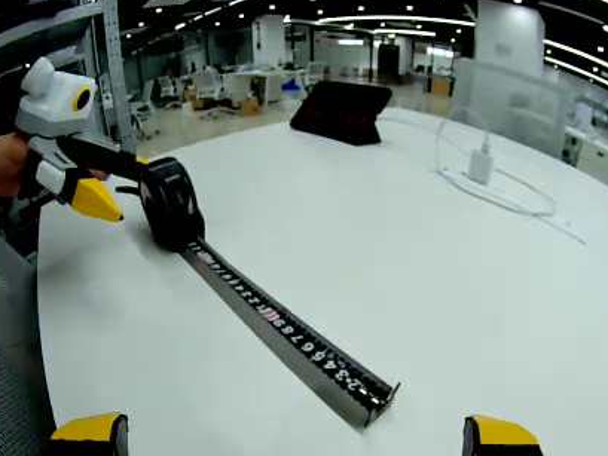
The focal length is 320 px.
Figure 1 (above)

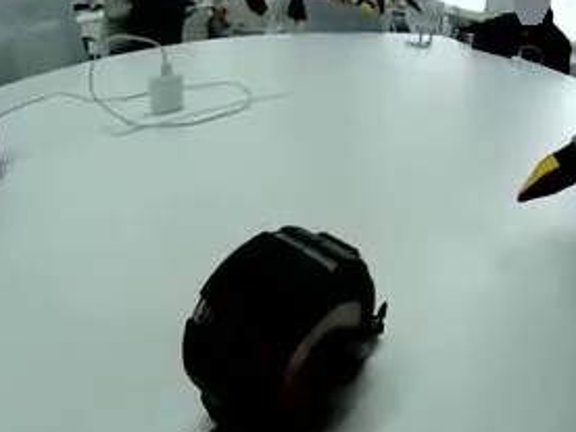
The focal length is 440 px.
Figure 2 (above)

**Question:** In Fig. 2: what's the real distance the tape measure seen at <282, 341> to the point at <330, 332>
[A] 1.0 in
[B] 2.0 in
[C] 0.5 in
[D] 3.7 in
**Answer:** [A] 1.0 in

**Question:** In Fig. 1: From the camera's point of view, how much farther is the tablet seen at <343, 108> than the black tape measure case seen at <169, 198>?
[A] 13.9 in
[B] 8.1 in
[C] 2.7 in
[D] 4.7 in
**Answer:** [A] 13.9 in

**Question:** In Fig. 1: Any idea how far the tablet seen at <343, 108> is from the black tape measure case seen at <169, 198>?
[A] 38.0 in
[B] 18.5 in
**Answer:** [B] 18.5 in

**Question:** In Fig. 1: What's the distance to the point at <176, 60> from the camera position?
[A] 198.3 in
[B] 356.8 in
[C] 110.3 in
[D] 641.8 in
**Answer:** [A] 198.3 in

